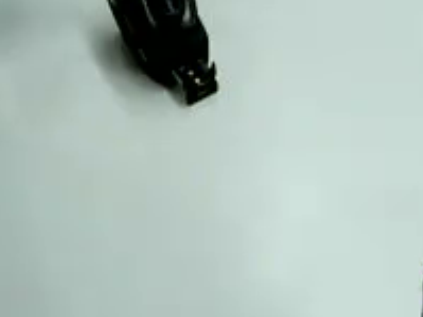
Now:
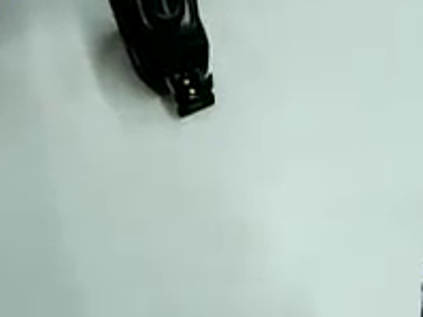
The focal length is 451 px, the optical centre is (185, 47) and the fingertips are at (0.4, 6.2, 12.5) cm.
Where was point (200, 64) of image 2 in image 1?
[202, 56]
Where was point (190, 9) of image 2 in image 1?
[189, 7]
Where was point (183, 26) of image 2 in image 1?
[185, 22]
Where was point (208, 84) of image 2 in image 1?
[211, 72]
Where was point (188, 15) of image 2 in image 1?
[188, 13]
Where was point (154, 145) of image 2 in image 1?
[161, 136]
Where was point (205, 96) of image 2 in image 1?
[210, 84]
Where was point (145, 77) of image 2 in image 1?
[151, 72]
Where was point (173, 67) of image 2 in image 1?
[178, 60]
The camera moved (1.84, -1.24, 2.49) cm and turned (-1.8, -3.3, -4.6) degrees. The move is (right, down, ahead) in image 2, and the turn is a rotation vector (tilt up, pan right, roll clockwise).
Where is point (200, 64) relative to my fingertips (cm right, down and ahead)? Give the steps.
In image 1: (202, 56)
Lens distortion: small
Corrected for the turn = (202, 56) rotated by (1.8, 3.3, 4.6) degrees = (228, 44)
Parallax in x = 228 - 200 = 28 px
Pixels from centre = 228 - 185 = 43 px
Depth = (focal length * move right - pixels from centre * move ahead) / parallax = (451 * 1.84 - 43 * 2.49) / 28 = (829.84 - 107.07) / 28 = 722.77 / 28 = 25.8 cm
Right of the camera = (x - centre x) * depth / focal length = (200 - 185) * 25.8 / 451 = 0.9 cm
Down from the camera = (y - centre y) * depth / focal length = (64 - 47) * 25.8 / 451 = 1.0 cm
From the fingertips = (right, down, depth) - fingertips = (0.9, 1.0, 25.8) - (0.4, 6.2, 12.5) = (0.5, -5.2, 13.3) cm
Would closing now pinch that exact spot? no
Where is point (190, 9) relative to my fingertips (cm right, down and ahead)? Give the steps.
In image 1: (189, 7)
Lens distortion: small
Corrected for the turn = (189, 7) rotated by (1.8, 3.3, 4.6) degrees = (219, -6)
Parallax in x = 219 - 190 = 29 px
Pixels from centre = 219 - 185 = 34 px
Depth = (focal length * move right - pixels from centre * move ahead) / parallax = (451 * 1.84 - 34 * 2.49) / 29 = (829.84 - 84.66) / 29 = 745.18 / 29 = 25.7 cm
Right of the camera = (x - centre x) * depth / focal length = (190 - 185) * 25.7 / 451 = 0.3 cm
Down from the camera = (y - centre y) * depth / focal length = (9 - 47) * 25.7 / 451 = -2.2 cm
From the fingertips = (right, down, depth) - fingertips = (0.3, -2.2, 25.7) - (0.4, 6.2, 12.5) = (-0.1, -8.4, 13.2) cm
Would closing now pinch that exact spot? no
